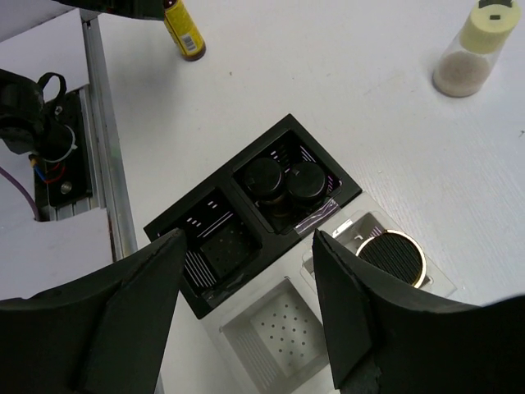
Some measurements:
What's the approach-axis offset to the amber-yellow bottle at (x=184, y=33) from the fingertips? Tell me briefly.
It's 418 mm.
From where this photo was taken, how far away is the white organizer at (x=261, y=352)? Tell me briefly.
The camera is 333 mm from the white organizer at (x=261, y=352).
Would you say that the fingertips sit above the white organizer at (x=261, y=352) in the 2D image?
Yes.
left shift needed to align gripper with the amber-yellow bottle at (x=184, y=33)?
yes
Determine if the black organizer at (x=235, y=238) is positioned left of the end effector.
yes
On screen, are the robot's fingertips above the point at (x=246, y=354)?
Yes.
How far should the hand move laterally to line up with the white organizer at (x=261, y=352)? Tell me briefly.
Probably 5 mm to the right.
